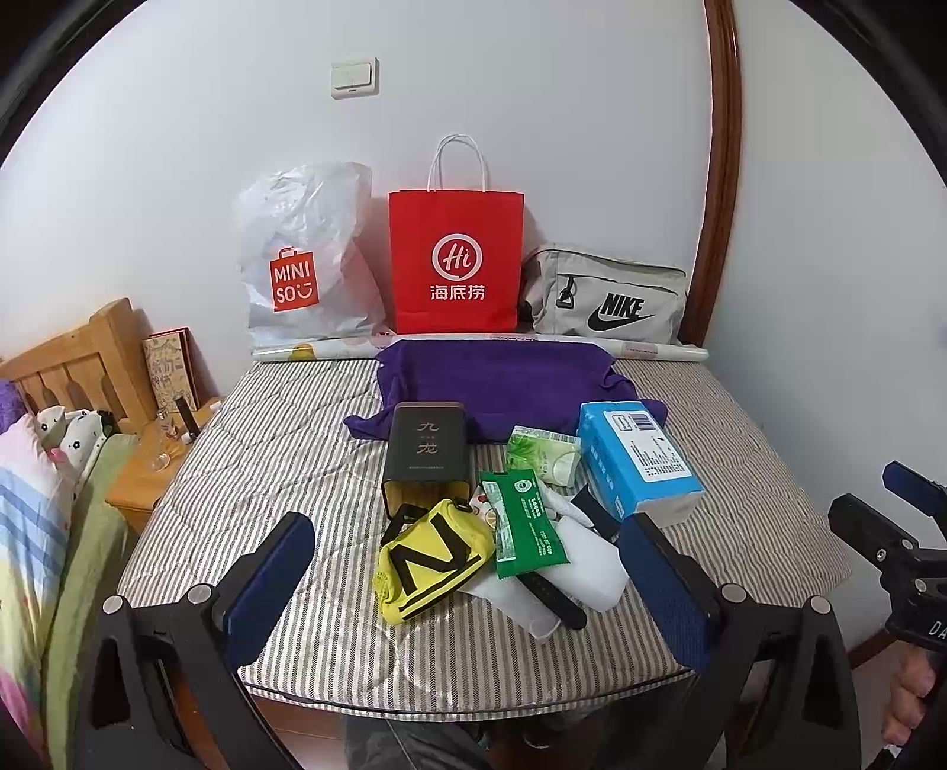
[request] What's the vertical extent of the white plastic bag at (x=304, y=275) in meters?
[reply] 0.319 m
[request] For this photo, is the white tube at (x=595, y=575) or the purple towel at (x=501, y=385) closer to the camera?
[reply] The white tube
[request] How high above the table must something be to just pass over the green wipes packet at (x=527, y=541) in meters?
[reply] 0.054 m
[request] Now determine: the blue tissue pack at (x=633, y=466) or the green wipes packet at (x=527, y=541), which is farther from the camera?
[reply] The blue tissue pack
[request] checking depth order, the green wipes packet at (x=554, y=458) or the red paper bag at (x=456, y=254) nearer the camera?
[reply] The green wipes packet
